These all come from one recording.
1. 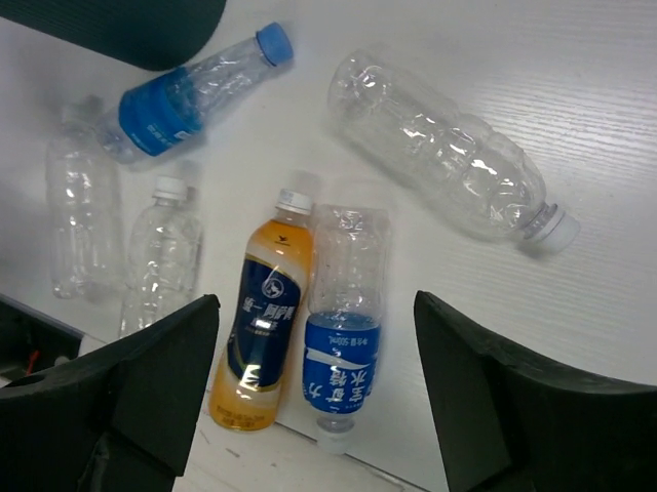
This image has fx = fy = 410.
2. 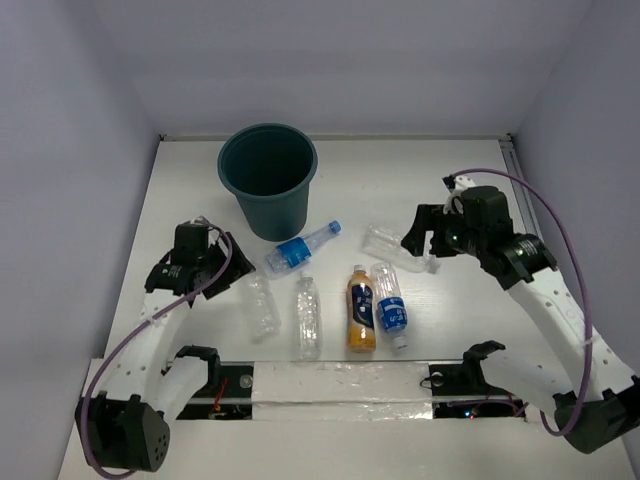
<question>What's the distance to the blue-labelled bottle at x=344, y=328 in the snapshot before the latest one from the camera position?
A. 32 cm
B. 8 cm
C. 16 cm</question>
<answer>A.</answer>
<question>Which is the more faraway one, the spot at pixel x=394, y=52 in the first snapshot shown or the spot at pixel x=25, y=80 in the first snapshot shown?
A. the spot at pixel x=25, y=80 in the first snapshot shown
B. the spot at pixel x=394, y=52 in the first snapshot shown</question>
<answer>A.</answer>
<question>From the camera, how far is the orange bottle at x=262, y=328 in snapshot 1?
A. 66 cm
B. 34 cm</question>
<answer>B.</answer>
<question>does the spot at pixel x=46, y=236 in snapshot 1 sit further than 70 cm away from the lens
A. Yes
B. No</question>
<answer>B.</answer>
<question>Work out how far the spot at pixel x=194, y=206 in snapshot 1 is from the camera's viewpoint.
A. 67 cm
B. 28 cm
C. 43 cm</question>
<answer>C.</answer>
